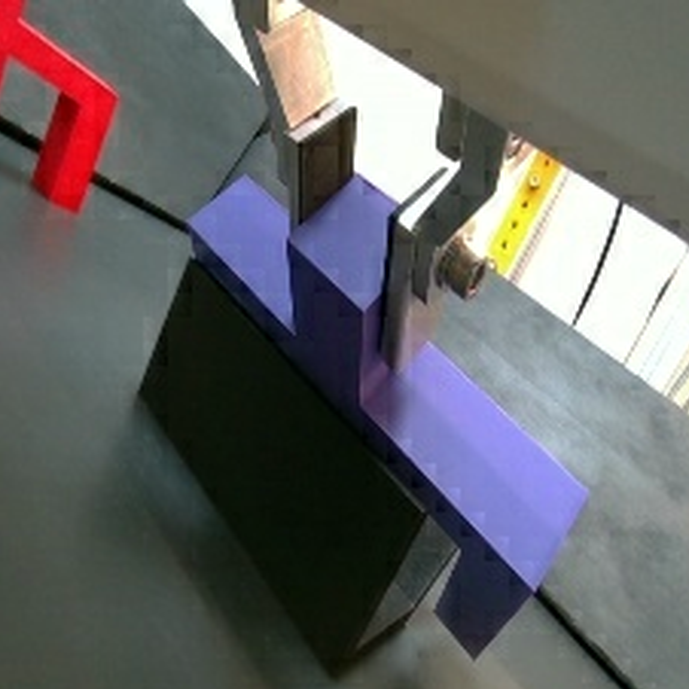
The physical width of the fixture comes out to 0.05m.
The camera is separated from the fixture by 0.16m.
